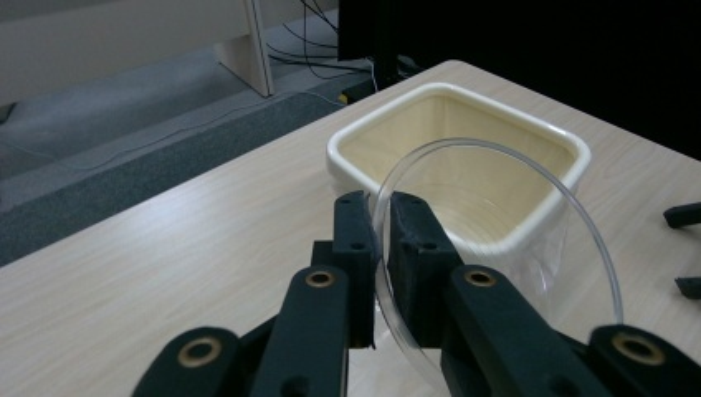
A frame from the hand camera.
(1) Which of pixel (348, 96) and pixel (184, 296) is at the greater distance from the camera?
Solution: pixel (348, 96)
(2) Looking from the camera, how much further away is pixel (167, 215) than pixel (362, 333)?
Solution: 0.341 metres
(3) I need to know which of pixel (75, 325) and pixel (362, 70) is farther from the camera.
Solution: pixel (362, 70)
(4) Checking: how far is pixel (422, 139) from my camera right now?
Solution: 0.371 metres
